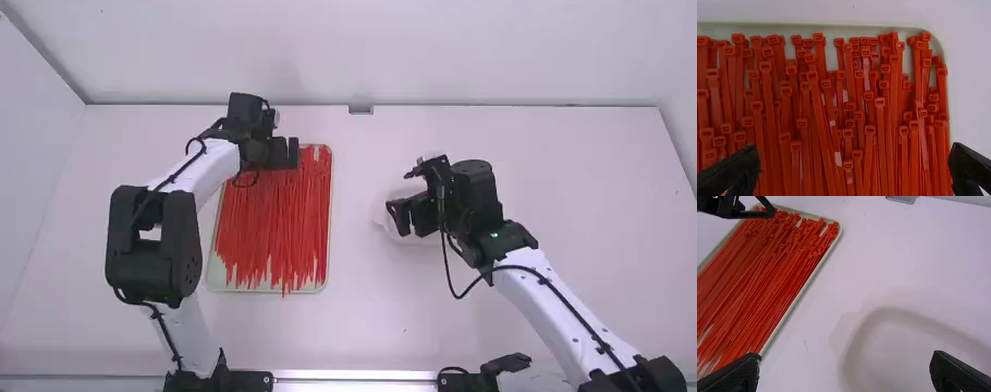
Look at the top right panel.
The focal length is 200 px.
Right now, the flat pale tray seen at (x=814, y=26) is 13 cm from the gripper tips.
